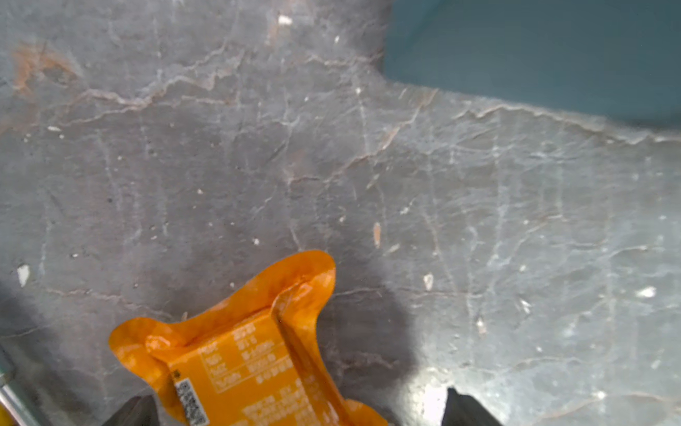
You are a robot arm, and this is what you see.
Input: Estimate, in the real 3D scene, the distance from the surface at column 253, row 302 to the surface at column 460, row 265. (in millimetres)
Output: ~65 millimetres.
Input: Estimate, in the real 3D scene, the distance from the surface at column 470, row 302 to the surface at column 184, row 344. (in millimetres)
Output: ~88 millimetres.
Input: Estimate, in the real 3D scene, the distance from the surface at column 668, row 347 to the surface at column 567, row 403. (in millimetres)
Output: ~37 millimetres.
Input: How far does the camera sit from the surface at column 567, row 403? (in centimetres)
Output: ~12.2 centimetres.
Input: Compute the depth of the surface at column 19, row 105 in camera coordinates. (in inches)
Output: ~3.6 inches.
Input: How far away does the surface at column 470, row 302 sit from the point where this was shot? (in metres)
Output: ~0.116 metres.
